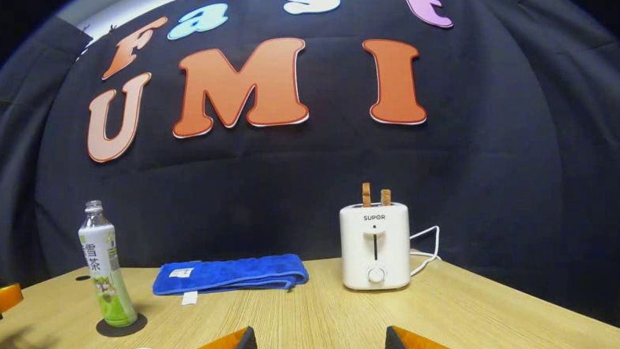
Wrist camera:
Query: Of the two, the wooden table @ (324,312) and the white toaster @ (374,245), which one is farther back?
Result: The white toaster.
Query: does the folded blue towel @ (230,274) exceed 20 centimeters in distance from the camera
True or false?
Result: True.
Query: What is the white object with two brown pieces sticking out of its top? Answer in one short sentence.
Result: It is a toaster.
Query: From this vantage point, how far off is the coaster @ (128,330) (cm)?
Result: 23.1 centimeters.
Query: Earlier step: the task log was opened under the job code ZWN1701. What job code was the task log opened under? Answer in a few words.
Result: Job code ZWN1701
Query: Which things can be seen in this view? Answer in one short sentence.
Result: There is a bottle, a blue towel and a white toaster on a wooden table, with colourful letters on a dark backdrop.
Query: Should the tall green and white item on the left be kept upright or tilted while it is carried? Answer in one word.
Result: Upright
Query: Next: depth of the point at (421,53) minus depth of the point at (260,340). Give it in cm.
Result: 41.9 centimeters.
